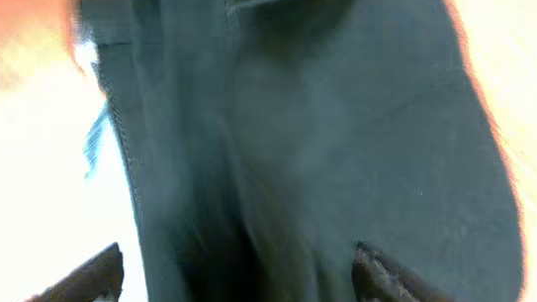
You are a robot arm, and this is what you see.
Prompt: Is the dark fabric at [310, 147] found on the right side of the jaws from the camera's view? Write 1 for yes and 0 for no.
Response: 1

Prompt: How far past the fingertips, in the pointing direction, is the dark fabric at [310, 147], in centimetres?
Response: 16.6

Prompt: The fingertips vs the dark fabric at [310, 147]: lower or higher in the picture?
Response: lower

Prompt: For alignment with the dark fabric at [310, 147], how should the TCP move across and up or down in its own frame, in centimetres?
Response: right by 5.7, down by 4.6

